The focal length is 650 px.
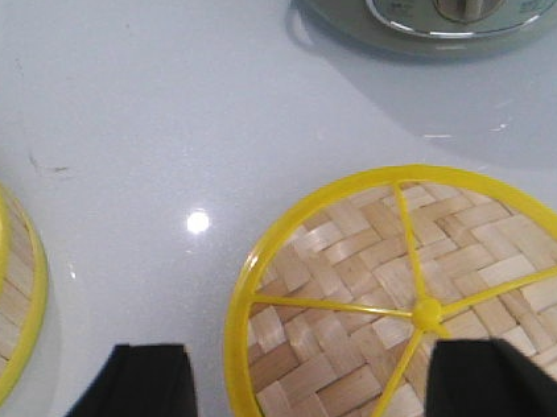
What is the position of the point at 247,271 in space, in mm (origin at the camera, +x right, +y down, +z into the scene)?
(-18, 37, 383)

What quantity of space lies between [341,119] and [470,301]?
0.171 m

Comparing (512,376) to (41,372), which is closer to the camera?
(512,376)

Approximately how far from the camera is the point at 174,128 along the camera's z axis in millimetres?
465

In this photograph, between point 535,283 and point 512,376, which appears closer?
point 512,376

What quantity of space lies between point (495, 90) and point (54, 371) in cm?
34.5

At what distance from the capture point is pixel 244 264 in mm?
386

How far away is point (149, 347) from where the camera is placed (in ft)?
0.334

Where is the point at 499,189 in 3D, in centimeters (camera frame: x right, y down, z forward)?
(13.6, -1.2, 39.8)

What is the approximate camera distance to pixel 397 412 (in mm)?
323

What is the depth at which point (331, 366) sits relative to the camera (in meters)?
0.340

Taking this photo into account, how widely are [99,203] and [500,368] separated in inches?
14.77

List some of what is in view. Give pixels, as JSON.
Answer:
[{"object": "lid", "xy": [430, 335]}]

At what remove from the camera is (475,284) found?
0.349 m

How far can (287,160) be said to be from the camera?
44.5 cm

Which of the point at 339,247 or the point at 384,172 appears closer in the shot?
the point at 339,247

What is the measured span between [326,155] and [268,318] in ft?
0.437

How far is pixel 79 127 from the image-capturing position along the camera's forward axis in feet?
1.547
